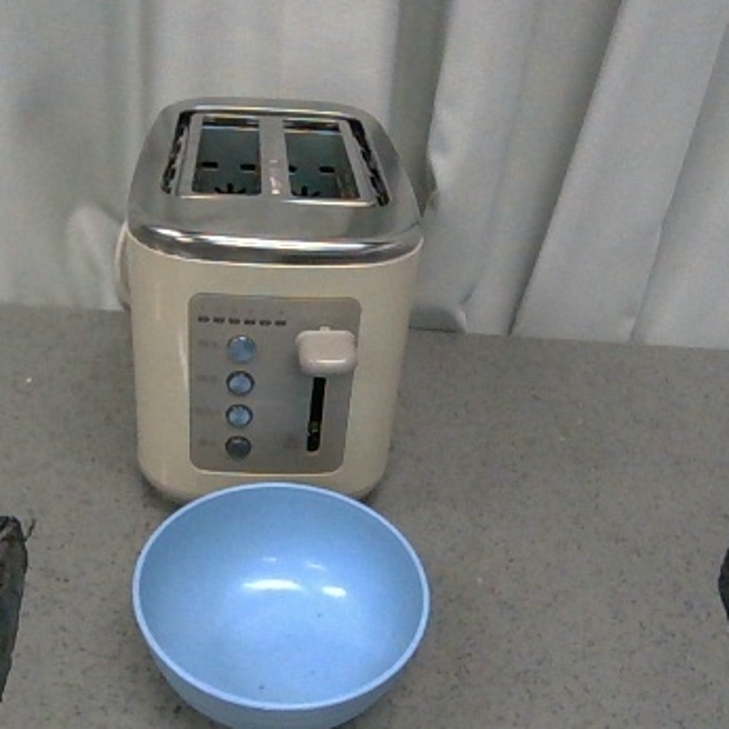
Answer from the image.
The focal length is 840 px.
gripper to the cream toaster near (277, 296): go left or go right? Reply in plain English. With respect to the fingers, the cream toaster near (277, 296) is located on the left.
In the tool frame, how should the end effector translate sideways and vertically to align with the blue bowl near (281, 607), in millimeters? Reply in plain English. In the gripper's own frame, pointing the fingers straight at the blue bowl near (281, 607) calls for a shift of 13 millimeters left and 250 millimeters down.
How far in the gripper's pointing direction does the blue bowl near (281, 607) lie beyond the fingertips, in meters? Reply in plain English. Moving straight along its axis, the tool tip reaches the level of the blue bowl near (281, 607) after 0.25 meters.
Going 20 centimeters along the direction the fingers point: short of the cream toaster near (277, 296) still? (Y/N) Y.
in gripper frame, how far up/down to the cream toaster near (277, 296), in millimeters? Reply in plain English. The up/down offset of the cream toaster near (277, 296) from the tool axis, in the gripper's own frame, is 96 millimeters down.
